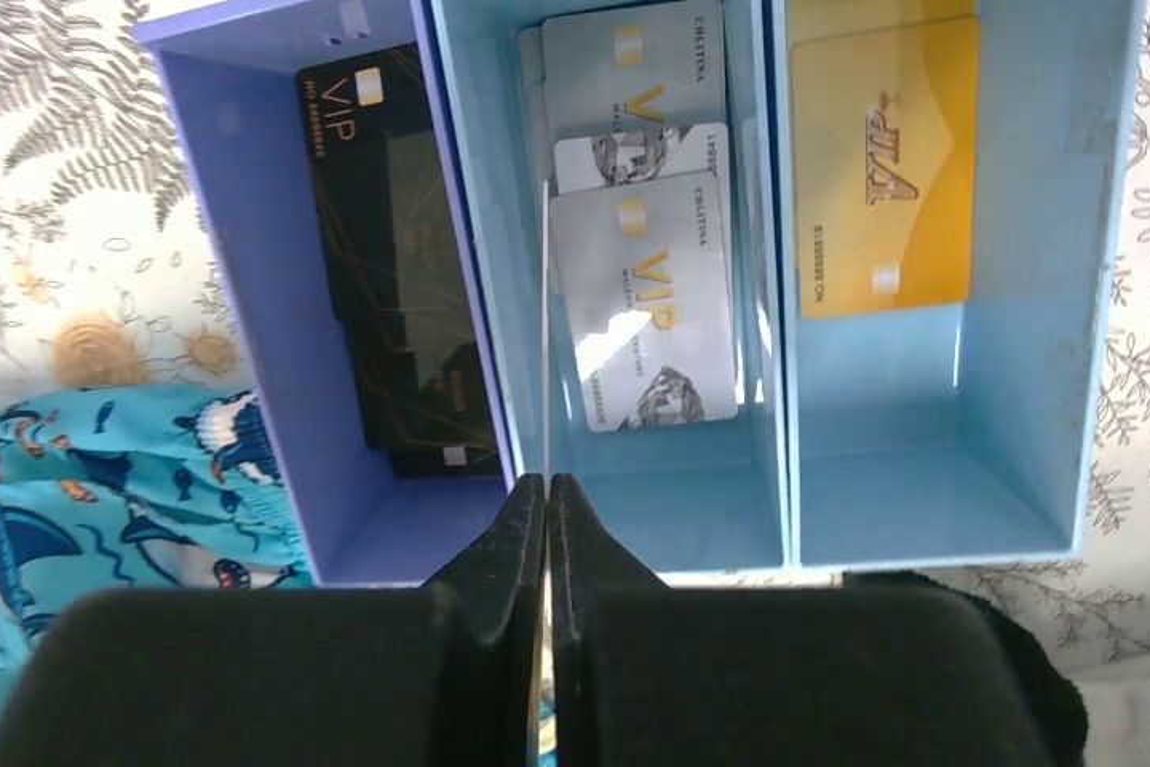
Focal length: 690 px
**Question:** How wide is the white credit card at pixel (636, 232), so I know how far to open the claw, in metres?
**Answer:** About 0.055 m

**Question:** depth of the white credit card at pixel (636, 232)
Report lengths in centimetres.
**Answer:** About 22.6 cm

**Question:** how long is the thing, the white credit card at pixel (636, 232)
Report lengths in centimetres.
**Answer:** About 8.3 cm

